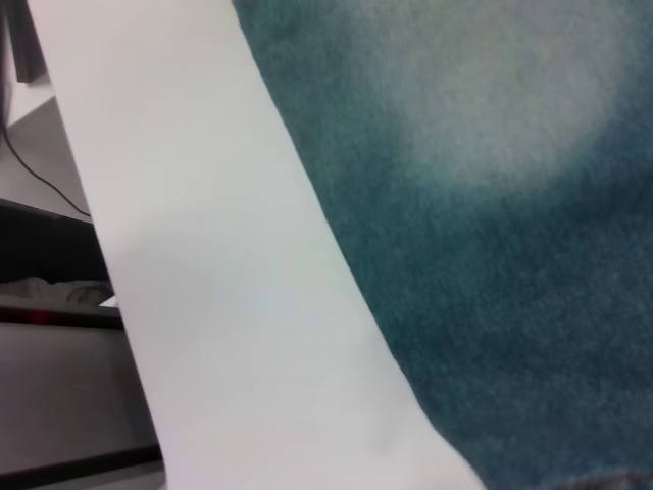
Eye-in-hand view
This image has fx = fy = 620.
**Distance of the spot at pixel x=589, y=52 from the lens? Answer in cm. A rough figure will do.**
That's 21 centimeters.

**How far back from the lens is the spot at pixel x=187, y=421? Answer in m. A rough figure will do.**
It's roughly 0.25 meters from the lens.

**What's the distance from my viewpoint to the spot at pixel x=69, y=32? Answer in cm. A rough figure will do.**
The depth is 32 centimeters.

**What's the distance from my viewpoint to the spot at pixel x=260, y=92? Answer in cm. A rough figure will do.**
About 27 centimeters.

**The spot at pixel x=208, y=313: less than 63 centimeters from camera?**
Yep.

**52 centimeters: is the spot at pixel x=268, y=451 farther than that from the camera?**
Nope.

